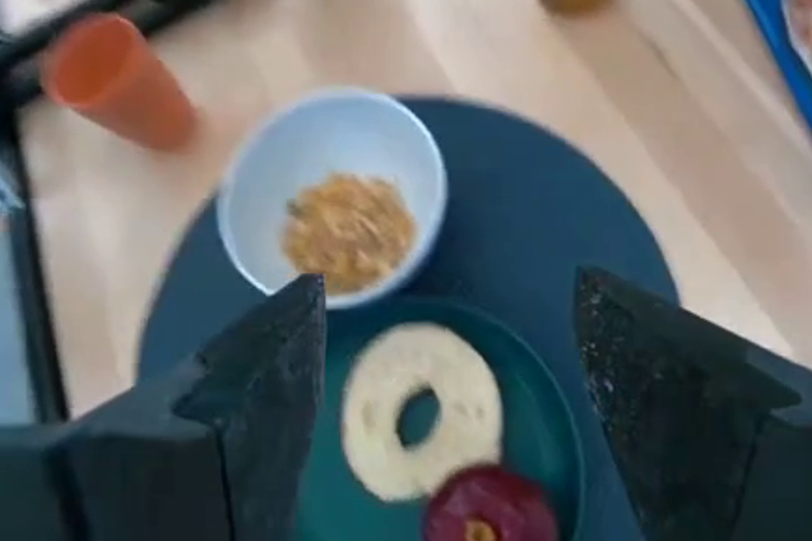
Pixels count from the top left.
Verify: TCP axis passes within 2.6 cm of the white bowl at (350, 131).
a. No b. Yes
a
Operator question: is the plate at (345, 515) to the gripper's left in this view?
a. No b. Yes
b
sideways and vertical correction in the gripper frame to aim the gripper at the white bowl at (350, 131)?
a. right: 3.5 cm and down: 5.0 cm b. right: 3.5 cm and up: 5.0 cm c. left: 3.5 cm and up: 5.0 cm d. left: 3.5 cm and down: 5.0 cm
d
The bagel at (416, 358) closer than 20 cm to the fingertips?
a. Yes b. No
b
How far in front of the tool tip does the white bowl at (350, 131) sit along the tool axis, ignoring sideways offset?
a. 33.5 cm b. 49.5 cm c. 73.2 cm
a
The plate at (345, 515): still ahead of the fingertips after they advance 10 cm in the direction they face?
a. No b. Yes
b
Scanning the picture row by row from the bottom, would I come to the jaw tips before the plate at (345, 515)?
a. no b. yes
a
